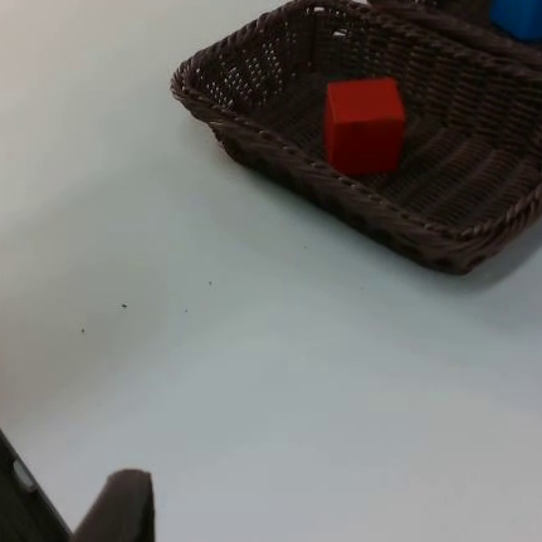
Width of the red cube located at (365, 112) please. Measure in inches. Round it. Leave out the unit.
2

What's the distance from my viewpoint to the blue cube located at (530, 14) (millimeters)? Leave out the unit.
654

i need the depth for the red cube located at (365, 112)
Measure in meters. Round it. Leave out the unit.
0.55

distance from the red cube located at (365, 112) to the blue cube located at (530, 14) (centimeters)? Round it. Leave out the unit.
22

